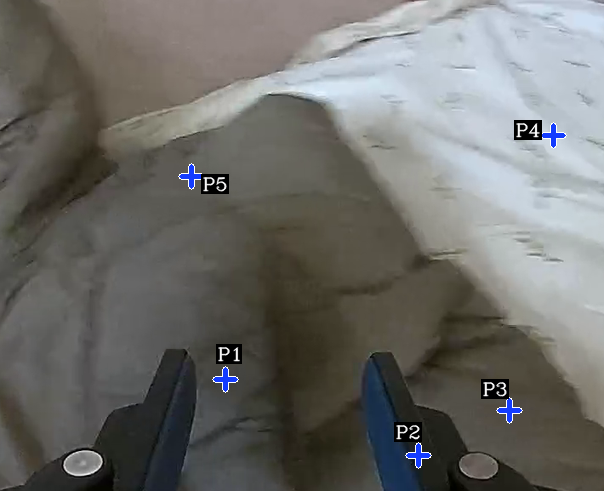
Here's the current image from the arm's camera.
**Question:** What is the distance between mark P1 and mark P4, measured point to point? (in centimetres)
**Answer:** 26.3 centimetres

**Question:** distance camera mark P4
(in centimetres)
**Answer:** 30.9 centimetres

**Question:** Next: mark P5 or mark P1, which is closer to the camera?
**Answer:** mark P1

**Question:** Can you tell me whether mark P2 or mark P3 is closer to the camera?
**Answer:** mark P2

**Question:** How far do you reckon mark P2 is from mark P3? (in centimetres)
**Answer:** 10.6 centimetres

